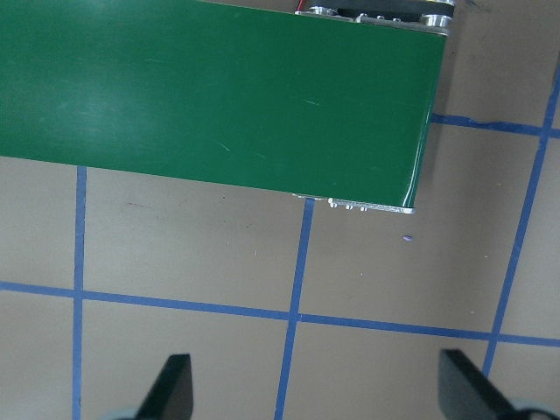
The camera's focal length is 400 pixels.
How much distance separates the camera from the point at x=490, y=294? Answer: around 46.4cm
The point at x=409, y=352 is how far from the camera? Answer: around 47.9cm
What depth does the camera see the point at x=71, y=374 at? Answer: around 48.0cm
